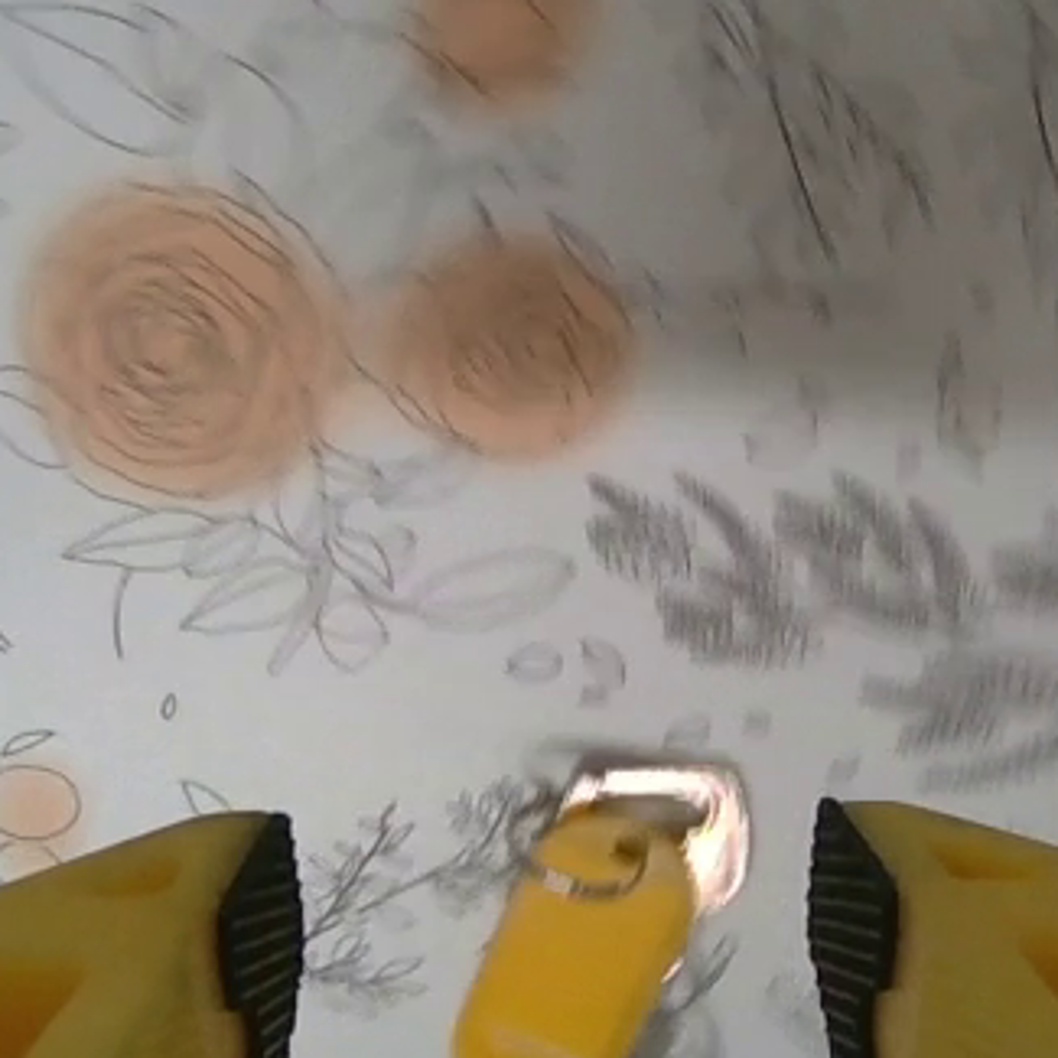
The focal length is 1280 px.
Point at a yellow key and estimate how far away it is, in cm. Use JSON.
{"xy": [600, 919], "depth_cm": 15.8}
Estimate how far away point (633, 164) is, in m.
0.15
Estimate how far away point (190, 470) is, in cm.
15.9
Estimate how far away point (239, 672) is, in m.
0.16
